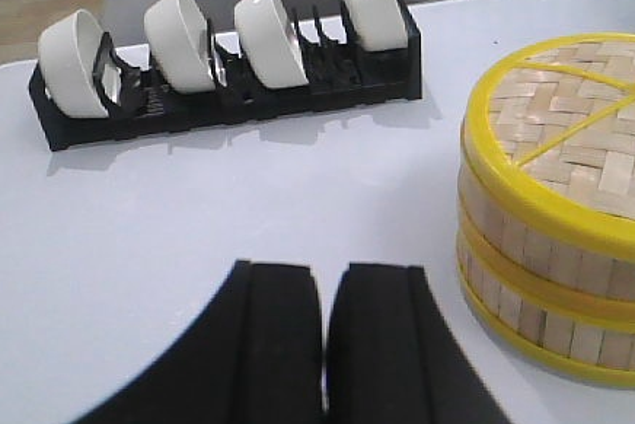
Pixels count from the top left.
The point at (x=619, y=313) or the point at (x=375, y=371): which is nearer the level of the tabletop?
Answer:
point at (x=619, y=313)
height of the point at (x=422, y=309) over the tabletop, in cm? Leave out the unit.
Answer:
33.9
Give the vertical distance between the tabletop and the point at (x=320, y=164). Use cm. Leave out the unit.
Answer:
0.0
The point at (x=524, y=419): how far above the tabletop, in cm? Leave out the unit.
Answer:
0.0
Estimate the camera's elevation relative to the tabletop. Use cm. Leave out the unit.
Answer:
41.9
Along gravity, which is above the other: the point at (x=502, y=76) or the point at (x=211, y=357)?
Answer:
point at (x=211, y=357)
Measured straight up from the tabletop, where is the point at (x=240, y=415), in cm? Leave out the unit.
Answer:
34.9
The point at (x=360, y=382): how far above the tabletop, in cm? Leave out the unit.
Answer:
34.5
